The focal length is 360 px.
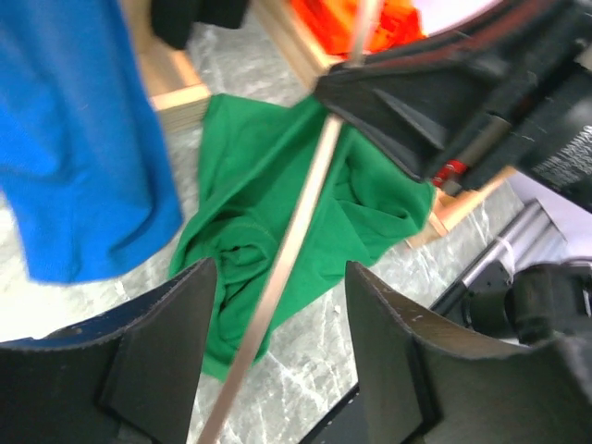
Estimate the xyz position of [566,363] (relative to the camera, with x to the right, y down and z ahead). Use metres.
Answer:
(0.025, 0.013, 0.033)

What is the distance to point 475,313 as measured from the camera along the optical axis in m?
0.450

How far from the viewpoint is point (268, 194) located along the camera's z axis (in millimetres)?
342

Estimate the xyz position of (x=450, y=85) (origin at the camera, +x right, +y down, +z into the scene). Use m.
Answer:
(0.073, -0.065, 0.167)

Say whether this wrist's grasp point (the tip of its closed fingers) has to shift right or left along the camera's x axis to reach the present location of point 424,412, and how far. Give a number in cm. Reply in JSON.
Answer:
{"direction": "right", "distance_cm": 2.9}

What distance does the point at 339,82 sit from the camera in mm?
195

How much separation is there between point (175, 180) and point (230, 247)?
10.8 cm

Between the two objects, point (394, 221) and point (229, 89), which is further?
point (229, 89)

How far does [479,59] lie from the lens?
15.0 cm

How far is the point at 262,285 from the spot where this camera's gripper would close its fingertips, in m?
0.176

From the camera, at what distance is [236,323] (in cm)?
31.4

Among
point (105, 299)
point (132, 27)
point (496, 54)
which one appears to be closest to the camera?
point (496, 54)

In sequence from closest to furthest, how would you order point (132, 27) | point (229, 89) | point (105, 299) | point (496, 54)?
point (496, 54)
point (105, 299)
point (132, 27)
point (229, 89)

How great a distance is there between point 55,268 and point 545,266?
0.466 m

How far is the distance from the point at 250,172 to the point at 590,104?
7.61 inches

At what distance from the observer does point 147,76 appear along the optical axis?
15.08 inches

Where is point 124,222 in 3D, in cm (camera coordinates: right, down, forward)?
(-14.7, -0.2, 31.2)

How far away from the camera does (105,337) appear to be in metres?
0.069

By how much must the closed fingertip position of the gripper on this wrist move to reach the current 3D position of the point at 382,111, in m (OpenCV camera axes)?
(0.052, -0.077, 0.041)

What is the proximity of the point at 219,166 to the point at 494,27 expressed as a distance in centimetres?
27.8

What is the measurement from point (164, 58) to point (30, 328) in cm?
27.1

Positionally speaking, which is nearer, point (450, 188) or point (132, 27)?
point (450, 188)

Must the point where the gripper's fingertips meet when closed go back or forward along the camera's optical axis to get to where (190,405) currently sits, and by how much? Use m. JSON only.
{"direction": "back", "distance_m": 0.035}

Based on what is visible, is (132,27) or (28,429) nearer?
(28,429)

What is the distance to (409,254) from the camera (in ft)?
1.541

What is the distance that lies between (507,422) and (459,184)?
0.519 ft

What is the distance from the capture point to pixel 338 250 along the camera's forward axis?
1.287ft
